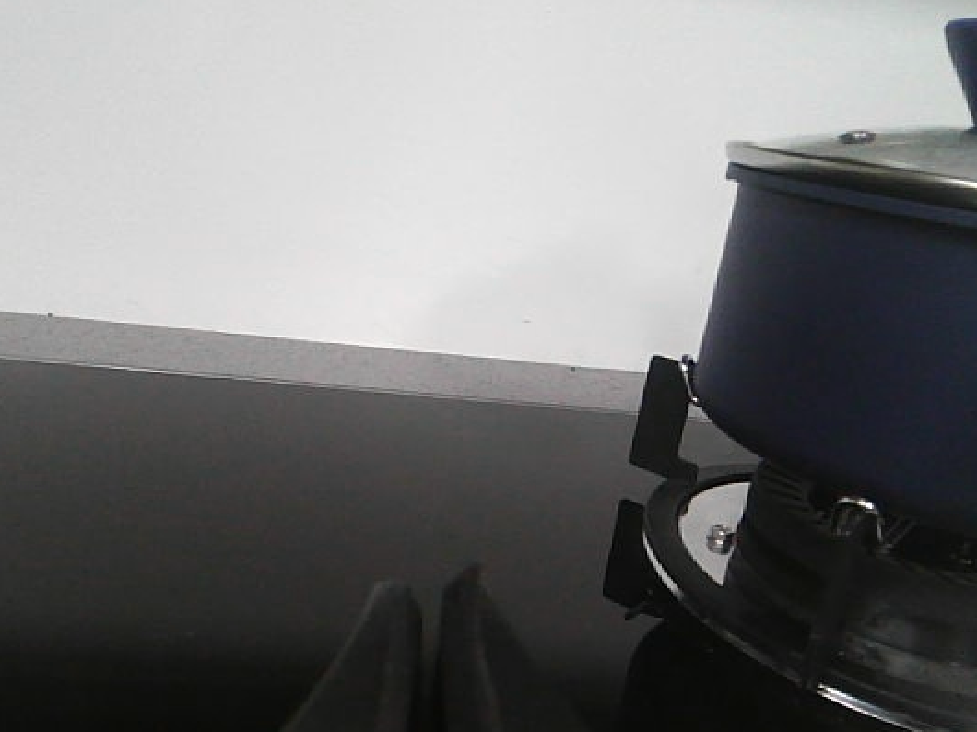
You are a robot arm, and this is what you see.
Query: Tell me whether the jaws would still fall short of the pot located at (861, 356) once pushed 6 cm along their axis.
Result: yes
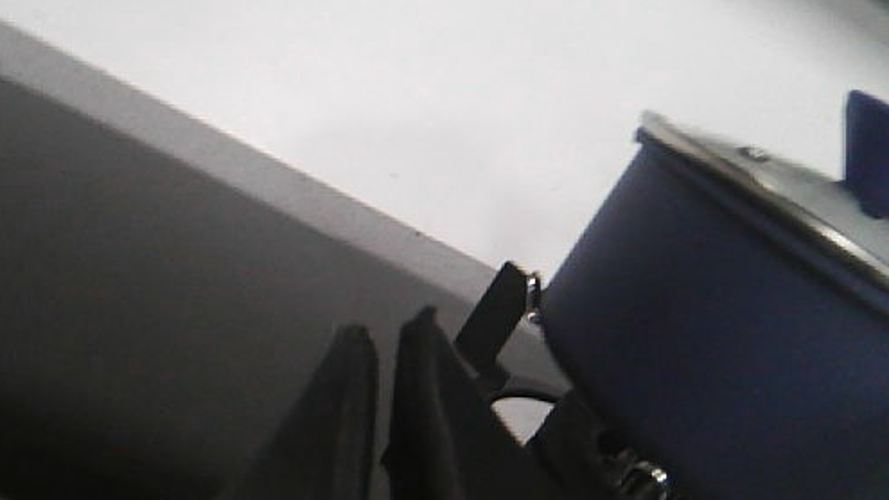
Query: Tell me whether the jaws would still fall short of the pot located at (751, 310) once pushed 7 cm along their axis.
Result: yes
